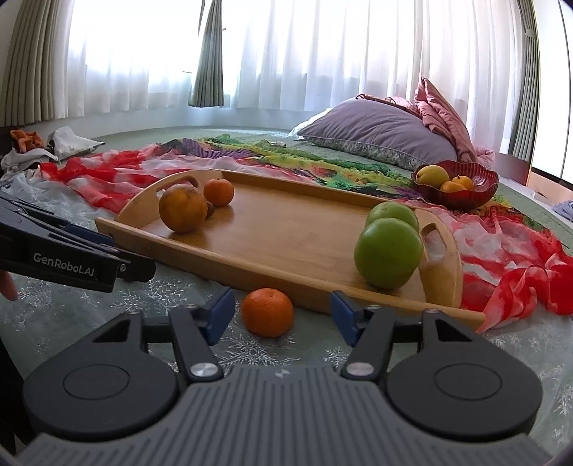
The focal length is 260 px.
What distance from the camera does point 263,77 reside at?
1.63 m

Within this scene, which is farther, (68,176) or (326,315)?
(68,176)

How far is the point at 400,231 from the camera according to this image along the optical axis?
192 mm

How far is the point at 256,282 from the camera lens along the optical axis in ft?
0.64

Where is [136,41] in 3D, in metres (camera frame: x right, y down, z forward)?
(-0.818, -1.049, 1.051)

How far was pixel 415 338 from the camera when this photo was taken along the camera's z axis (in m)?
0.08

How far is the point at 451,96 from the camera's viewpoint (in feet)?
4.28

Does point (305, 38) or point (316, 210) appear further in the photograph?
point (305, 38)

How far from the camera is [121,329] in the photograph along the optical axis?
0.241 feet

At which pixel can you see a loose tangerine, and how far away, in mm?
[268, 312], 161 mm

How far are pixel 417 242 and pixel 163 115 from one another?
1.74 meters

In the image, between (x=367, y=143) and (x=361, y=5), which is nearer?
(x=367, y=143)

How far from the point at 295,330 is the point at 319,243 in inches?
4.81

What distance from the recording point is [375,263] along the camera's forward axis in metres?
0.20

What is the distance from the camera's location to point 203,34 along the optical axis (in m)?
1.41

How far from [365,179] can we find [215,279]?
45.2cm

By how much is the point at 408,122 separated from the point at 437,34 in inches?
38.49

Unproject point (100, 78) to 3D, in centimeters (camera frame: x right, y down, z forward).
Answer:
(-90.1, -73.7, 92.9)
